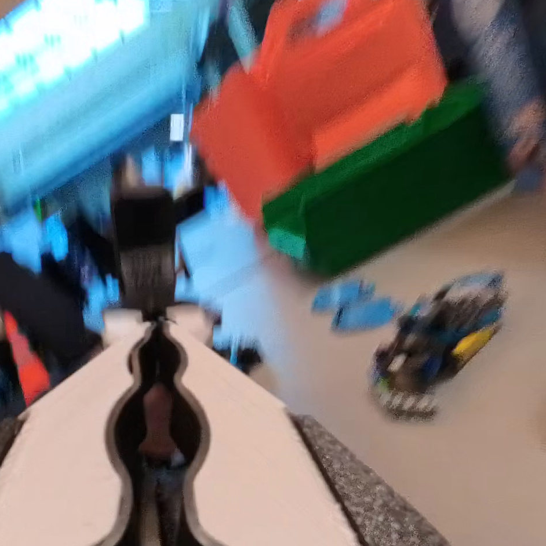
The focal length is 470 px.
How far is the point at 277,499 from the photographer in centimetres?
7.3

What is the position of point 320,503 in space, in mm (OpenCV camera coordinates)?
(8, 38, 73)

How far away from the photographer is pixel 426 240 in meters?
0.610

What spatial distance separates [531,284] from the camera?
1.375ft

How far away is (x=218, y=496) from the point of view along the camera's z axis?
0.071 m

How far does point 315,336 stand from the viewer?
19.65 inches

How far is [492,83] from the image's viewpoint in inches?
22.59

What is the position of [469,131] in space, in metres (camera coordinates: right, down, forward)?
(0.202, -0.141, 0.628)

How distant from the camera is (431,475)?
26.6cm

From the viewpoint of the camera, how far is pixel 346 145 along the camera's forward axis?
81.9cm

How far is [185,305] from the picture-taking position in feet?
1.045

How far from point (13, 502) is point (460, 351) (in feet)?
1.074

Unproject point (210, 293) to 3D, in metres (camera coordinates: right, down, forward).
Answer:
(-0.119, 0.045, 0.852)
